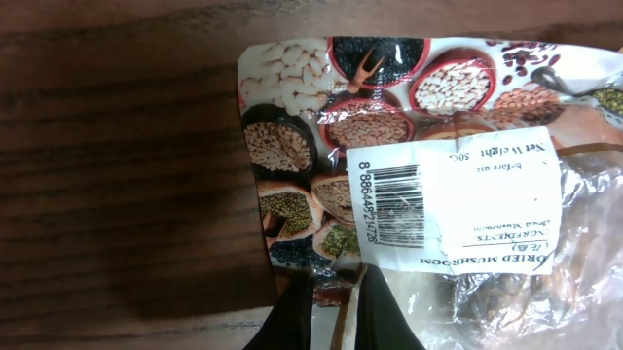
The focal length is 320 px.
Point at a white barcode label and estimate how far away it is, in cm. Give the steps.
Position in the image: (458, 208)
Endpoints: (355, 220), (559, 198)
Apparent size = sqrt((559 - 355)^2 + (220 - 198)^2) = 205 px
Physical size ≈ 6.0 cm
Depth = focal length * physical size / apparent size = 320 * 6.0 / 205 = 9.4 cm
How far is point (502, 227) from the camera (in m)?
0.091
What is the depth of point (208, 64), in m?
0.077
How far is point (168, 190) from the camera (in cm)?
8.1
